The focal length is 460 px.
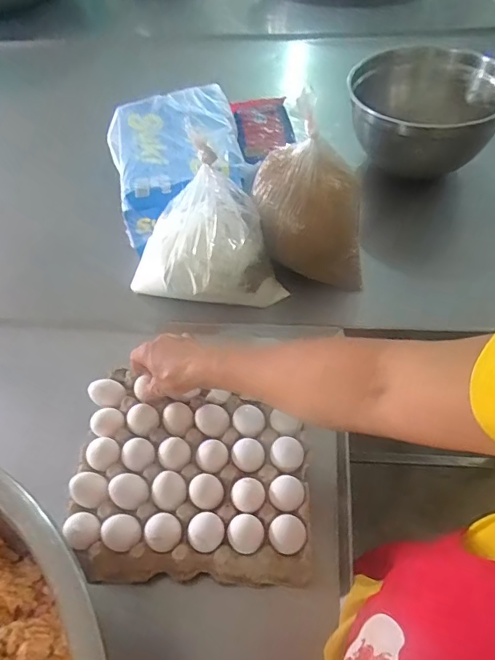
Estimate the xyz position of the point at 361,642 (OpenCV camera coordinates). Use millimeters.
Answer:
(86, 237, 333)

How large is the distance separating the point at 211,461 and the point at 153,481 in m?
0.074

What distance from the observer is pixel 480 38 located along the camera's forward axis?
4.515 ft

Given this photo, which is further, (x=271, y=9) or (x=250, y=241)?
(x=271, y=9)

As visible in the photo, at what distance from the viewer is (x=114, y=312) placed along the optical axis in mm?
807

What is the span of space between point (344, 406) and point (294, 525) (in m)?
0.193

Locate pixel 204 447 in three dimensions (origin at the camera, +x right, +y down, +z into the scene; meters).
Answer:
(-0.055, 0.151, 0.577)

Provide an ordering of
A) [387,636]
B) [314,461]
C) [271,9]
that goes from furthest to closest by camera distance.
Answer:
[271,9], [314,461], [387,636]

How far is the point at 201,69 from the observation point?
5.066 feet

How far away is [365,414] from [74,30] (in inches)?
78.27

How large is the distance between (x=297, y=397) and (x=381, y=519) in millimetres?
1000

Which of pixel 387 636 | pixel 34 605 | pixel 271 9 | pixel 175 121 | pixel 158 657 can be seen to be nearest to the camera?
pixel 387 636

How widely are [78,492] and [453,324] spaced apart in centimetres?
72.8

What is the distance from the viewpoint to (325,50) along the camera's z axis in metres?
1.414

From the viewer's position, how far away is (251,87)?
1.498 meters

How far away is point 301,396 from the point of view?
17.47 inches

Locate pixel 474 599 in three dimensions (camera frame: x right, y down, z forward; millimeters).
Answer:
(123, 146, 239)

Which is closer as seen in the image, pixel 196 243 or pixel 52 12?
pixel 196 243

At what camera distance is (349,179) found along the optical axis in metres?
0.753

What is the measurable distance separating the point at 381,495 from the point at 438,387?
1.076 m

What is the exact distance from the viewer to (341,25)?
148.6 cm

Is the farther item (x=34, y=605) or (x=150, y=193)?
(x=150, y=193)

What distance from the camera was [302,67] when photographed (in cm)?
139.6
